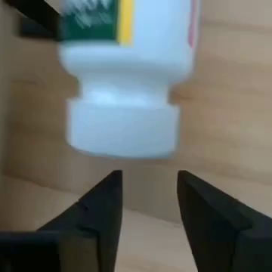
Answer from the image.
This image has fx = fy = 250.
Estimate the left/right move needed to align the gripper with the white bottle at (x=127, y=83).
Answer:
left by 1.1 centimetres
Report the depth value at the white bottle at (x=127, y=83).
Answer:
8.5 centimetres
